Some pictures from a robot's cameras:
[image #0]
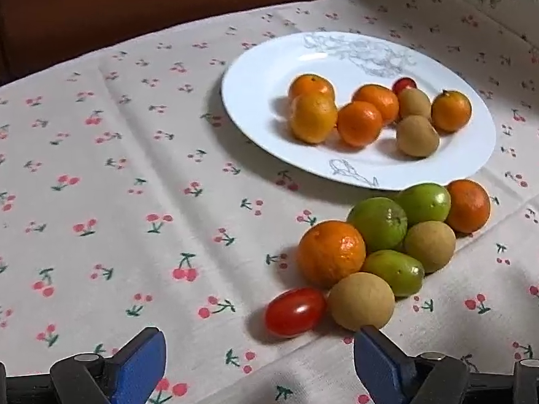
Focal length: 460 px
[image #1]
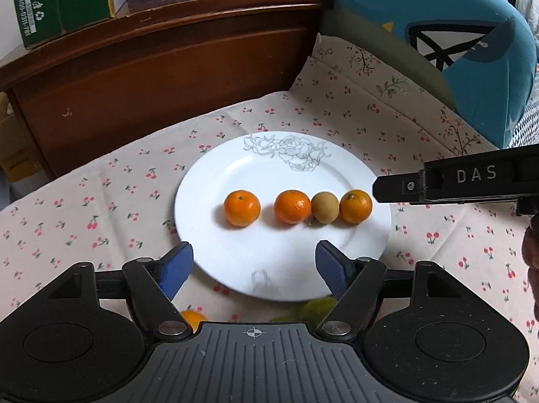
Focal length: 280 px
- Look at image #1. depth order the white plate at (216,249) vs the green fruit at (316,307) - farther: The white plate
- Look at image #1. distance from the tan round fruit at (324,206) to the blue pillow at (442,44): 224mm
